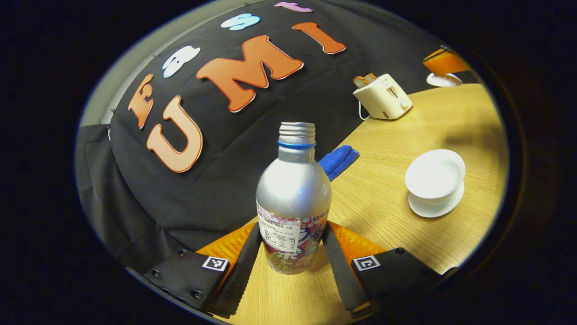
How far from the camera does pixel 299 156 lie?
8.4 centimetres

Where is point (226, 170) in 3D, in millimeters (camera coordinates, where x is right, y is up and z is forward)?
(-192, -23, 425)

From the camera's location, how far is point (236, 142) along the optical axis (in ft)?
1.32

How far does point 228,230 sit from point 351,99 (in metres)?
0.74

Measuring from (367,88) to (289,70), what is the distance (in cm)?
23.7

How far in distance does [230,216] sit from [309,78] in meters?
0.61

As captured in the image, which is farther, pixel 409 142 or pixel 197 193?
pixel 197 193

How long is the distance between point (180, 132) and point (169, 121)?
6.8cm

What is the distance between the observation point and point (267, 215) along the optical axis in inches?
3.47

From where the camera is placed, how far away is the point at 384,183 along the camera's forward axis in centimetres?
19.0

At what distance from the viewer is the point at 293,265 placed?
0.10 metres

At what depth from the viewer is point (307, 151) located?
8.4cm

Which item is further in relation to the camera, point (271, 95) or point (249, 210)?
point (249, 210)

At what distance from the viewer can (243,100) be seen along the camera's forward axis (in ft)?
1.19

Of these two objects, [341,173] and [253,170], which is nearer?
[341,173]

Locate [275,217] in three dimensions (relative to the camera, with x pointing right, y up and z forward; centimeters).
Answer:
(-0.8, -3.8, 8.4)

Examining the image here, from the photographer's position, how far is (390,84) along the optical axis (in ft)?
0.81

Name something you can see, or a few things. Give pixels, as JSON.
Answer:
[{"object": "open teacup", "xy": [435, 177]}, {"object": "uncapped water bottle", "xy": [293, 198]}]
